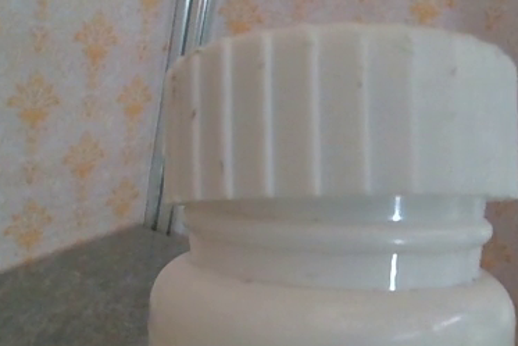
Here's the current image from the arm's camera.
[request] Which side of the frame, left or right, is free of the ribbed white cap located at (350, 107)?
(A) right (B) left
[reply] (B) left
[request] Pushing the ribbed white cap located at (350, 107) from its left side in the image, would it travel toward the edge or the middle of the photo?
(A) the edge (B) the middle
[reply] (A) the edge
